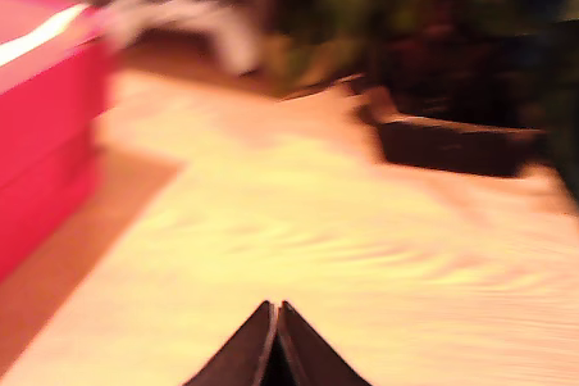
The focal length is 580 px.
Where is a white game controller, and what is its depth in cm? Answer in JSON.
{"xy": [186, 5], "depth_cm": 54.9}
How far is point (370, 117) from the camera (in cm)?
47.0
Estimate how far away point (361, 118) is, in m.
0.505
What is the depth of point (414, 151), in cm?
43.8
